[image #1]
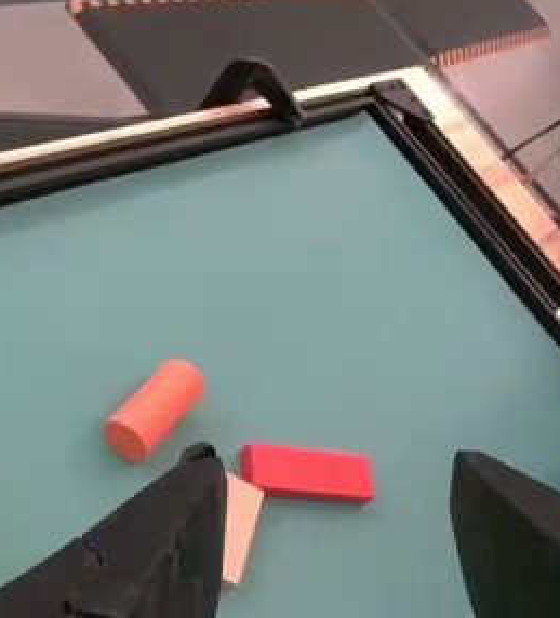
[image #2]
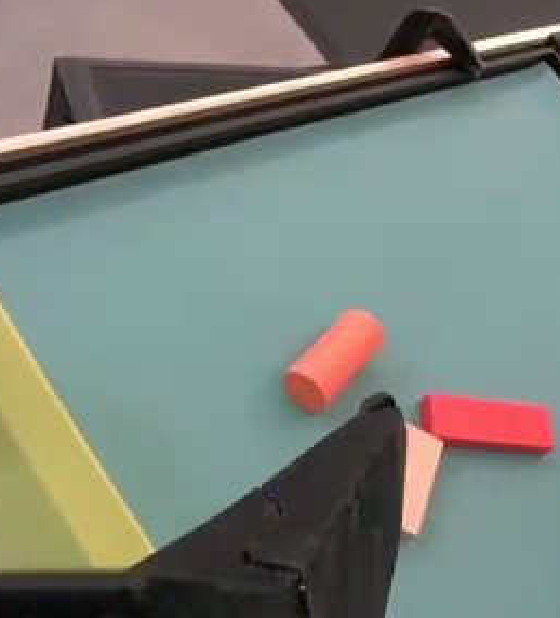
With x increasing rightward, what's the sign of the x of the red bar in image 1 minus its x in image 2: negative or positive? negative
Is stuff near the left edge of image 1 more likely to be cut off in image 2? no
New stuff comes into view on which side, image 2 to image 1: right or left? right
